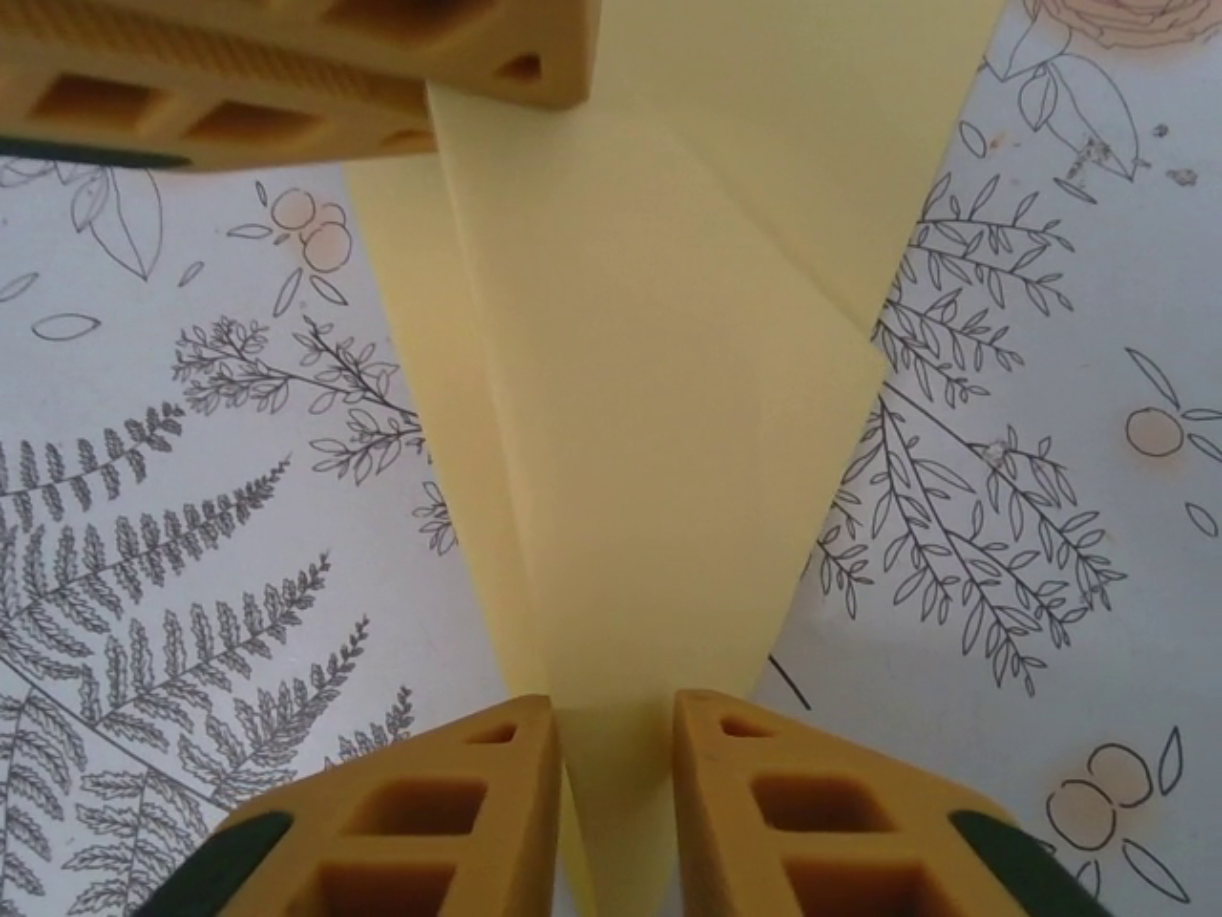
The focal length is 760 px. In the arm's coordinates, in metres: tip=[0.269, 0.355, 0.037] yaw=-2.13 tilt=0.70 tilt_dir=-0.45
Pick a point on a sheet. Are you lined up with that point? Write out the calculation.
Sheet: at (1104, 386)
Where the gripper would land if lowered straight down: (623, 724)
Gap right in the image ≈ 0.077 m
Gap up in the image ≈ 0.049 m
Image right, in the arm's axes = (cos(yaw), sin(yaw)) = (cos(-2.13), sin(-2.13)) = (-0.531, -0.848)
Image up, in the arm's axes = (-sin(yaw), cos(yaw)) = (0.848, -0.531)
Move = gap right × image right + gap up × image up = 0.077 × (-0.531, -0.848) + 0.049 × (0.848, -0.531) = (0.001, -0.091) m
New position = tip + move = (0.269, 0.355) + (0.001, -0.091) = (0.270, 0.264) m
Distance to move = √(0.001² + (-0.091)²) = 0.091 m
Lined up (within 0.02 m)? 0.091 ≥ 0.02, so no
